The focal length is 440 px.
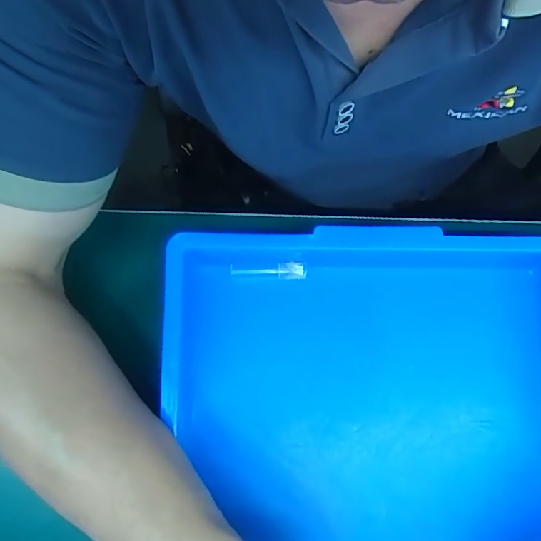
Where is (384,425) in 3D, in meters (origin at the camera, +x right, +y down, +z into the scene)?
(0.083, 0.112, 0.320)

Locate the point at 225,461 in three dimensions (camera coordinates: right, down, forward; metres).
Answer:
(-0.031, 0.132, 0.304)

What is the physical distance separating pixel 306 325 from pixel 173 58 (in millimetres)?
201

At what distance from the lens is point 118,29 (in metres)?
0.216

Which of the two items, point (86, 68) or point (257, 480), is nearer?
point (86, 68)

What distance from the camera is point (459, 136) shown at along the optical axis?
1.108ft

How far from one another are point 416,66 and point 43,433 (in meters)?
0.280

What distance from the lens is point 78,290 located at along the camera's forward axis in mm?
325

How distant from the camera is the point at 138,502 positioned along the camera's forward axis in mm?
225

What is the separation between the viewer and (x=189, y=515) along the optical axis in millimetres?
233

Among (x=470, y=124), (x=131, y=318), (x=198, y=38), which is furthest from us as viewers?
(x=131, y=318)

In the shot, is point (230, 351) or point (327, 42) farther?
point (230, 351)

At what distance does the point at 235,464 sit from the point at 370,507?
0.100 meters

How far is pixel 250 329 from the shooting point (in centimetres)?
32.3

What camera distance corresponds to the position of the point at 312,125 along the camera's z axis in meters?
0.307

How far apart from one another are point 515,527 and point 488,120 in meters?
0.286

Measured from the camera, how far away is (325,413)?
0.322 metres

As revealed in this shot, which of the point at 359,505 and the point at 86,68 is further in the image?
the point at 359,505

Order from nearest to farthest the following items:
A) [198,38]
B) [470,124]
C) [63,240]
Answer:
1. [198,38]
2. [63,240]
3. [470,124]

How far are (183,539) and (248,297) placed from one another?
6.22 inches

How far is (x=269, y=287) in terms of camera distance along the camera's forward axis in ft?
1.091

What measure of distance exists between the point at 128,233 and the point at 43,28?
0.147 metres

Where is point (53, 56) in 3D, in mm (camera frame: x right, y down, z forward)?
(-109, -108, 222)
